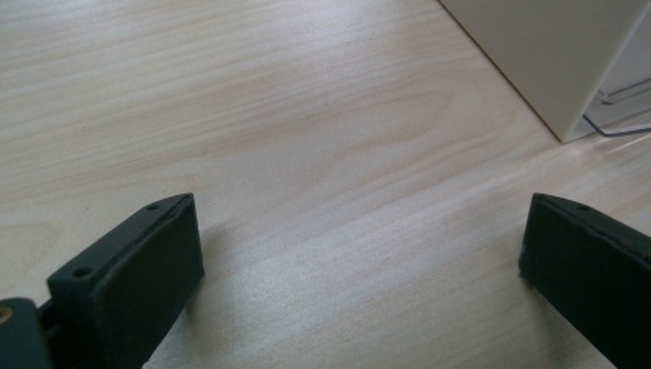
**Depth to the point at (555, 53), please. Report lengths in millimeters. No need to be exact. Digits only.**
105

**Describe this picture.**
Two dark gripper fingers are held open over a pale wood-grain surface, with part of a pale boxy object and some thin wire or clear material at the upper right.

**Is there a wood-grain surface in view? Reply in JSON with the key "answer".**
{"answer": "yes"}

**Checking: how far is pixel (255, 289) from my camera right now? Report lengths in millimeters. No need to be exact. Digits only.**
93

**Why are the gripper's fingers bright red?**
The gripper's fingers aren't bright red; they are dark, close to black.

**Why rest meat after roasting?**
Resting lets the meat hold on to more of its juices when it is cut.

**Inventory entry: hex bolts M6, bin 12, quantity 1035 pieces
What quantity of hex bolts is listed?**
The entry lists 1035 pieces of hex bolts.

